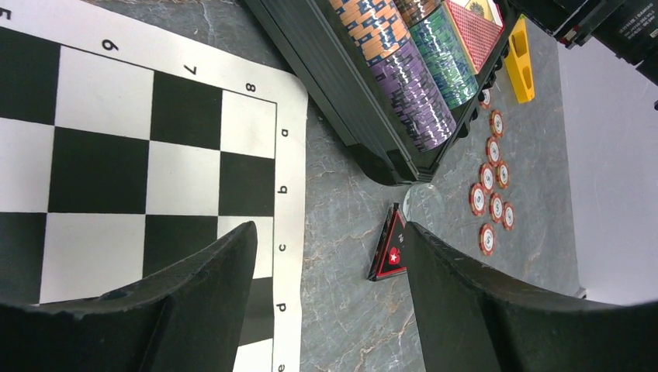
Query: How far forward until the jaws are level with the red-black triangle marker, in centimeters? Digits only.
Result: 4.3
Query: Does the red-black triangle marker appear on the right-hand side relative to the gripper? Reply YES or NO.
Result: YES
